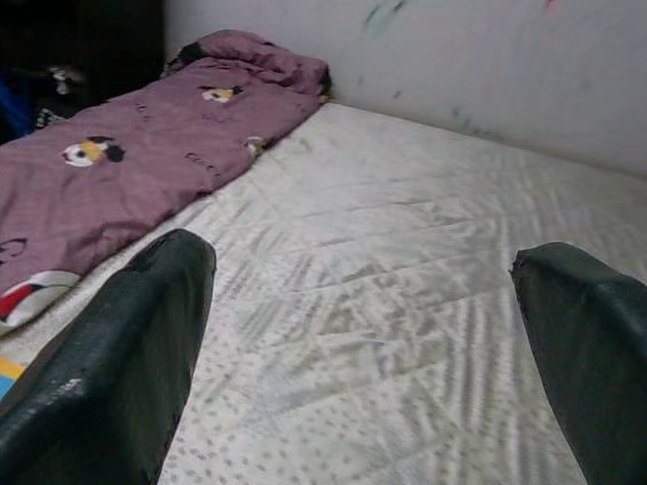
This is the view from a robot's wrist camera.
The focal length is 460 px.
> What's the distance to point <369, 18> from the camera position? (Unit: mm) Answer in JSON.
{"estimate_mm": 1307}
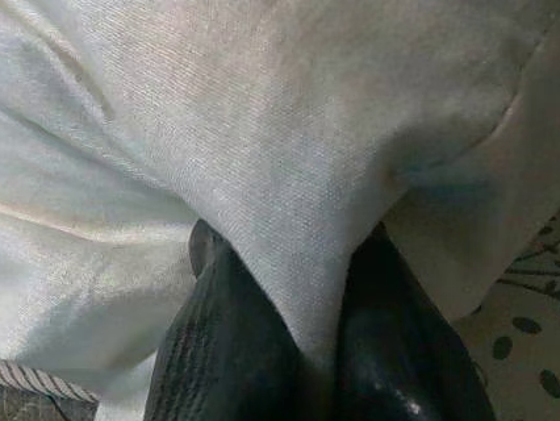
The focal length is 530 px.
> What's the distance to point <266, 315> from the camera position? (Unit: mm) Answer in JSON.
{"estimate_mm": 61}
